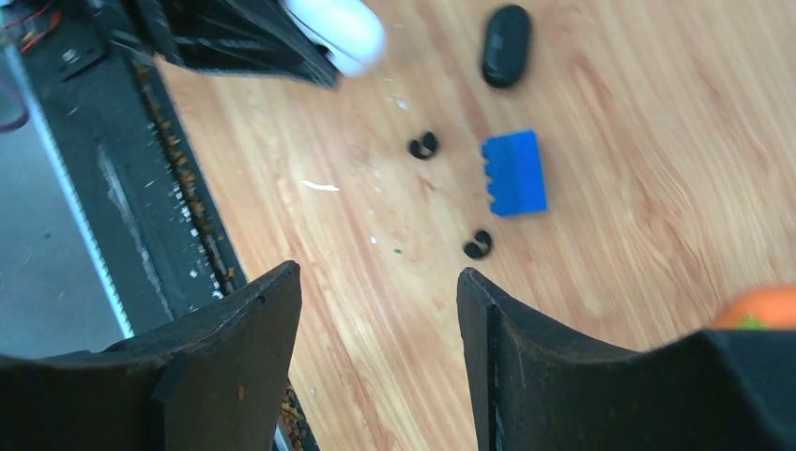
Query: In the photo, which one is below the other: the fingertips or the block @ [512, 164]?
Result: The fingertips appear below the block @ [512, 164] in the photo.
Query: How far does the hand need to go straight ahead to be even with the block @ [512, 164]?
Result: The block @ [512, 164] is 15.8 cm ahead.
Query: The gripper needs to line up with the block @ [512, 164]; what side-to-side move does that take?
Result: Estimate: 10.0 cm right.
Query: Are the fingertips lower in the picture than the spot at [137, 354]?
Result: No.
